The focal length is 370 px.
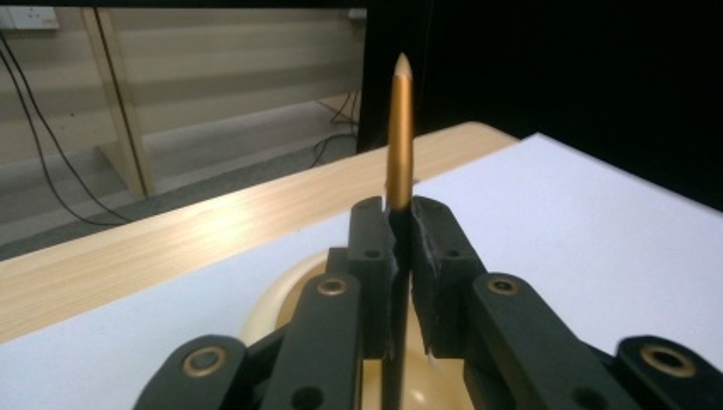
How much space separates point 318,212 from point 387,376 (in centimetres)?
26.6

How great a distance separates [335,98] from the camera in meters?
1.934

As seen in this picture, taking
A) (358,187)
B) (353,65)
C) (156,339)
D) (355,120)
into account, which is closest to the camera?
(156,339)

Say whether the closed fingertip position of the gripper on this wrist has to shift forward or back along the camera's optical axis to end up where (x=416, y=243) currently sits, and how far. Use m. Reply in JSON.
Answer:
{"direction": "back", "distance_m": 0.027}

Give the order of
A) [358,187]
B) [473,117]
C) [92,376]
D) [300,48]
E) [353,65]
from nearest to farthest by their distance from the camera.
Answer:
[92,376], [358,187], [473,117], [300,48], [353,65]

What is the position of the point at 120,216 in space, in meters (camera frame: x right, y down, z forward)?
(-0.838, 0.037, 1.274)

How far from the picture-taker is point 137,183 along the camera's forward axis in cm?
130.7

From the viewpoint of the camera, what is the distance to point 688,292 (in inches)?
11.54

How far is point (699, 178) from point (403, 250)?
0.931 m

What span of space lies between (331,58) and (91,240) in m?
1.513

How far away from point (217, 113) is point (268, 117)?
32.9 cm

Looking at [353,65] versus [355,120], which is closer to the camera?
[353,65]

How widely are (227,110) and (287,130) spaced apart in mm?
419

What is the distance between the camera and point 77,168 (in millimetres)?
1205

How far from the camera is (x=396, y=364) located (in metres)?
0.091

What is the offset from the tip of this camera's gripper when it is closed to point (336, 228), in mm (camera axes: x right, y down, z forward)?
(-30, 11, 190)

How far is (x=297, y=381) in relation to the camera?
4.9 centimetres

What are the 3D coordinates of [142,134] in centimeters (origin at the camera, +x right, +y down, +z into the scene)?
(-73.7, -23.9, 123.5)

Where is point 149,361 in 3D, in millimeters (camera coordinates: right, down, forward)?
(-113, 83, 195)

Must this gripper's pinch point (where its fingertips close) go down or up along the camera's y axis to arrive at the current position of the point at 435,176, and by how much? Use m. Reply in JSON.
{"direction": "up", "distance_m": 0.041}

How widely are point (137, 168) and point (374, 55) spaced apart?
35.73 inches

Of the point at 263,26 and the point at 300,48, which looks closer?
the point at 263,26

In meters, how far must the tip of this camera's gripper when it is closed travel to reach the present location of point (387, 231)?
0.029

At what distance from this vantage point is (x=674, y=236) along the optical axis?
35.5cm

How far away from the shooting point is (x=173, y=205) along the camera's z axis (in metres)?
1.370

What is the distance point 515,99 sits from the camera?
1058mm

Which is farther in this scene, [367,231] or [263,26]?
[263,26]
